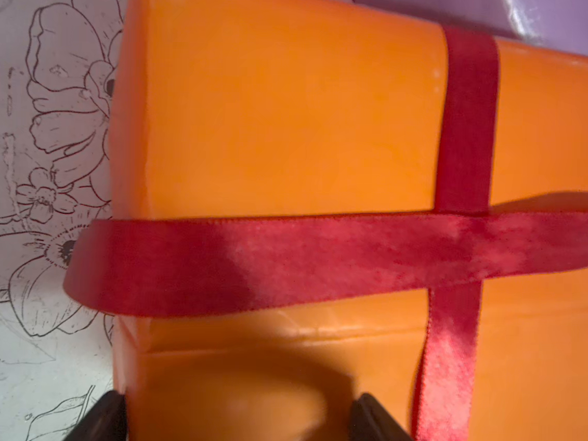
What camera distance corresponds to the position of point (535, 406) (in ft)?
0.428

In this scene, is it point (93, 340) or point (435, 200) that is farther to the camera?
point (93, 340)

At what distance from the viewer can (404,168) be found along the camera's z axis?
0.098 m

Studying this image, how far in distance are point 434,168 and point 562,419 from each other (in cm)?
9.9

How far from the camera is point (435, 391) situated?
10.9 cm

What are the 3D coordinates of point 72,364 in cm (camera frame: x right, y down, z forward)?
(-10.9, 6.7, 15.8)

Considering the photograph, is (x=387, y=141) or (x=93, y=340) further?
(x=93, y=340)

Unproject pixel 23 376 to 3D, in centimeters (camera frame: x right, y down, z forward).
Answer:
(-12.8, 6.9, 14.8)

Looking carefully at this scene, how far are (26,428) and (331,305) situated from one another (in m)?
0.165

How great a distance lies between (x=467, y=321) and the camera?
11.3 centimetres

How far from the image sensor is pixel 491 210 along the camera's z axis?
114 mm

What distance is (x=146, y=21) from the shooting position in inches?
2.65

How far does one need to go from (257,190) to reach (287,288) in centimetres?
2.3

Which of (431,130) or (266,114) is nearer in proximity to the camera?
(266,114)

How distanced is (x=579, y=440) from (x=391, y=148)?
4.92 inches

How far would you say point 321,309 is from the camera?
9.2cm

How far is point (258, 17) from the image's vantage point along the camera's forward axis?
0.078m

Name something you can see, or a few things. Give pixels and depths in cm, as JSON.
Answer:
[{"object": "crossed red ribbon", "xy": [350, 256], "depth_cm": 9.2}]
